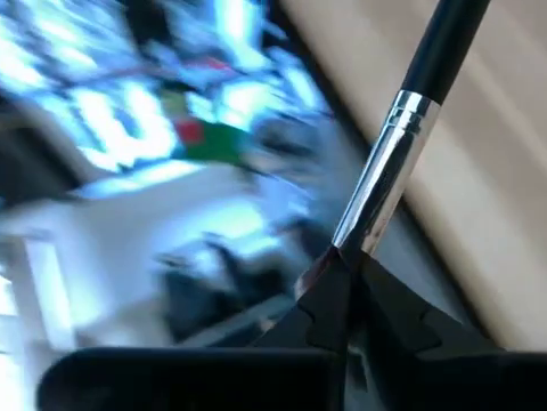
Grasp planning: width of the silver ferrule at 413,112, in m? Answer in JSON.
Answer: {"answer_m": 0.011}
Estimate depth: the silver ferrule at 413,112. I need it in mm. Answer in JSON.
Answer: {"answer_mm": 91}
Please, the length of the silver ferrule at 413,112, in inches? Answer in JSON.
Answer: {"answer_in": 1.7}
